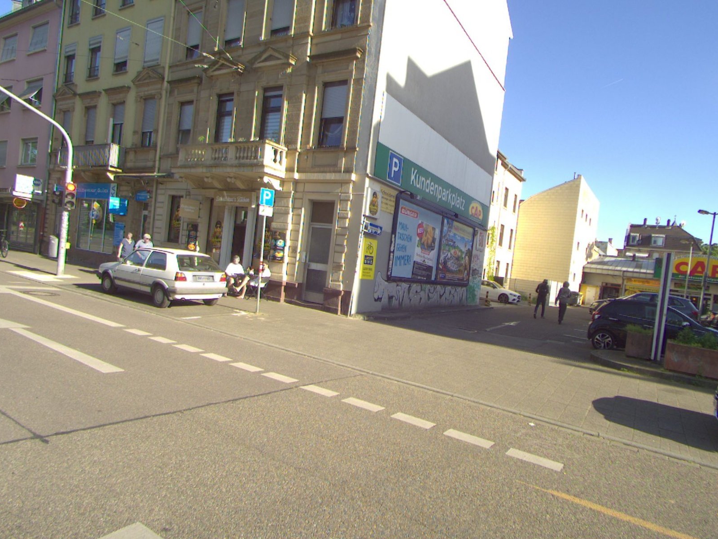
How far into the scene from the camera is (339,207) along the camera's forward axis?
45.0 ft

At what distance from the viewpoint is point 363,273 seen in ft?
44.7

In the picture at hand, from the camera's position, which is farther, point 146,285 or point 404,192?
point 404,192

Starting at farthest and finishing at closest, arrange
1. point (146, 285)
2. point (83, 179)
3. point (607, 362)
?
point (83, 179)
point (146, 285)
point (607, 362)

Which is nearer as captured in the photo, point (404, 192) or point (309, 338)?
point (309, 338)

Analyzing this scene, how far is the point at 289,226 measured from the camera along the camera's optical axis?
1465 cm

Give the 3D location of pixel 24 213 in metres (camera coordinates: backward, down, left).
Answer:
(-25.70, -2.97, 18.33)

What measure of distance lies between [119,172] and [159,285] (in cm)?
1100

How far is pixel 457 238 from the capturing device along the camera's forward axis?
19.4m

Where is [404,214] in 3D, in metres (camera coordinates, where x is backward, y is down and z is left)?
(-15.29, -1.81, -1.61)

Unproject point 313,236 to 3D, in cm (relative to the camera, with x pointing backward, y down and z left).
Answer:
(-1461, -105, 145)

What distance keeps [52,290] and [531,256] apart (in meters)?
41.1

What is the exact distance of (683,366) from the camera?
347 inches

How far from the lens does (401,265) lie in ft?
50.6

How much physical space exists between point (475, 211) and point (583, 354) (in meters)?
11.2

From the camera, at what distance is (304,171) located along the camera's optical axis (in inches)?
575

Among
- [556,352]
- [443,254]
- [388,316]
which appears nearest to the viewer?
[556,352]

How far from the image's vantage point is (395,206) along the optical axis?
1477 cm

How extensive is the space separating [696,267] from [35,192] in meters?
53.1

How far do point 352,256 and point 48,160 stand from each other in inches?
791

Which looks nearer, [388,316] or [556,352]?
[556,352]

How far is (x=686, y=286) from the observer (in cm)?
4420

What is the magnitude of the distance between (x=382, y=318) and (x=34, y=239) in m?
21.5
